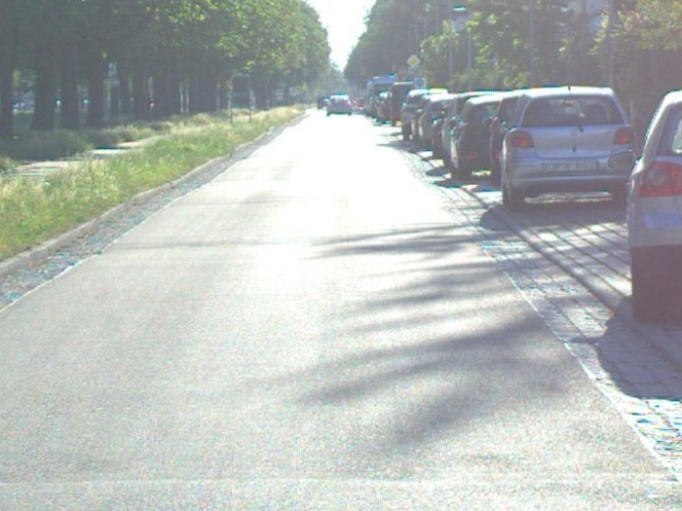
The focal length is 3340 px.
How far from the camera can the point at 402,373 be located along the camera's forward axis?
18174 mm

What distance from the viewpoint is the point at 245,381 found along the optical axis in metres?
17.6

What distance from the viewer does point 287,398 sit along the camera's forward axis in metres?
16.7

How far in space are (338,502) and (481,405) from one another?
3.93 metres

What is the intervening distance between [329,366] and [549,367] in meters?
1.23

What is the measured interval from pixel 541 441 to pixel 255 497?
96.8 inches

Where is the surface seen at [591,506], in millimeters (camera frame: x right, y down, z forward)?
(940, 938, 12553)

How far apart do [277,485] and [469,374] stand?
521 cm

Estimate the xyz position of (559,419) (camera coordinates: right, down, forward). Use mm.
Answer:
(1027, 766, 15677)

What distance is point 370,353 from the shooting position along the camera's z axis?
1924 cm

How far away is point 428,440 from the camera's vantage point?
14.8 meters

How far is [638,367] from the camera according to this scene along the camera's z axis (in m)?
18.7

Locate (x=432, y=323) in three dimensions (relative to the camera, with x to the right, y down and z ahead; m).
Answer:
(0.59, 0.44, 21.66)

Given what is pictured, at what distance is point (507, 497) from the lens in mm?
12784

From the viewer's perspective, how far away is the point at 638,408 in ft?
54.0

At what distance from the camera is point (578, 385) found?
17.5 meters
